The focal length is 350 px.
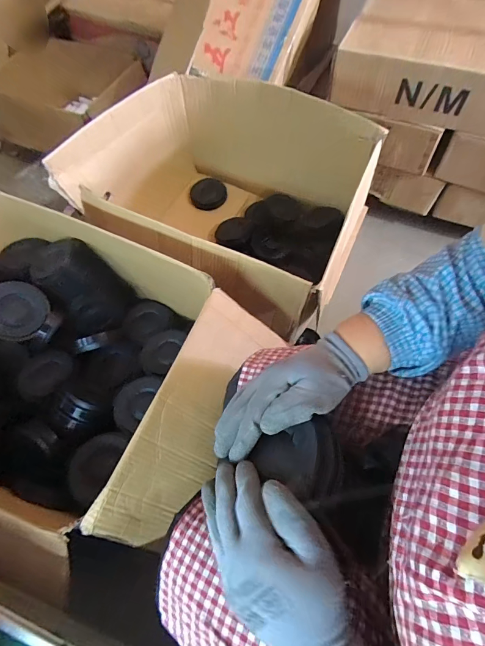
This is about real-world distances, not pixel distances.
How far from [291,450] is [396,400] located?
0.489 ft

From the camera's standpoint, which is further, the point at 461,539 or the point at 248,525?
the point at 248,525

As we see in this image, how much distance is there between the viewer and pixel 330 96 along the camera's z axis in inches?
49.44

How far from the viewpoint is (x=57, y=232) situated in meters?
0.804

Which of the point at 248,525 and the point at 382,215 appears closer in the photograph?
the point at 248,525

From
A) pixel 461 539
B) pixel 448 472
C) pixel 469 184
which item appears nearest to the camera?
pixel 461 539

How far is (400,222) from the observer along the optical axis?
160.1 cm

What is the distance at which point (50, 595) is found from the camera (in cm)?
53.9

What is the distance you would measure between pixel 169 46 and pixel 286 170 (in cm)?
52.1

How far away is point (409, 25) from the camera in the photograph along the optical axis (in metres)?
1.194

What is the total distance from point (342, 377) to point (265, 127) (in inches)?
36.50

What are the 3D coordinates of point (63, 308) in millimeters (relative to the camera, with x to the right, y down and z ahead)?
(-398, -32, 772)

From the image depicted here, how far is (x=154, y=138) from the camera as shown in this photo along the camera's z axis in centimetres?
104.6

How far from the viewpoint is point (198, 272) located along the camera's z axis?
0.644m

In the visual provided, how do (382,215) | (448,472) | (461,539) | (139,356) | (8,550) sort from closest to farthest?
(461,539), (448,472), (8,550), (139,356), (382,215)

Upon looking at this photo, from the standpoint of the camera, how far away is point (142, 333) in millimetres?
851

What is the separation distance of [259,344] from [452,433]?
0.448 meters

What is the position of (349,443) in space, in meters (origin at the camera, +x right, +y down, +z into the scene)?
(0.112, 0.127, 0.366)

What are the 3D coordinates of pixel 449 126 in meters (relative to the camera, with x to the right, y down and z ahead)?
(0.729, -0.693, 1.228)

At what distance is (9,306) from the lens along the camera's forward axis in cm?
71.6

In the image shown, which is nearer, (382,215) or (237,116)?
(237,116)

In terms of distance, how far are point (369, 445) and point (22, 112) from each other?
2.042 meters

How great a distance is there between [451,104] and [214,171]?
2.695ft
